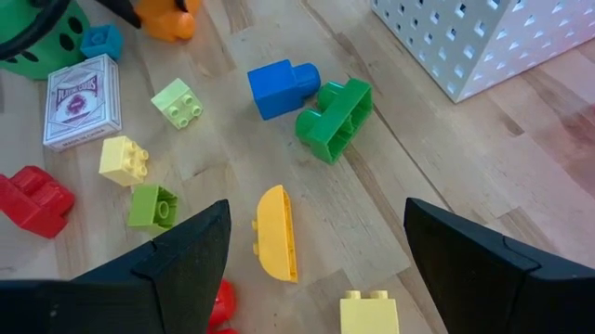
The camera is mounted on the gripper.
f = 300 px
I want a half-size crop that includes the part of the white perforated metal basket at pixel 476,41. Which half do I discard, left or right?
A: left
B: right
A
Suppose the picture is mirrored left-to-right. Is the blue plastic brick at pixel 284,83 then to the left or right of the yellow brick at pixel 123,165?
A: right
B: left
B
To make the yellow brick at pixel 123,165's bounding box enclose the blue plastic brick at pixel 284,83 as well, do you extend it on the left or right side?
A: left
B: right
B
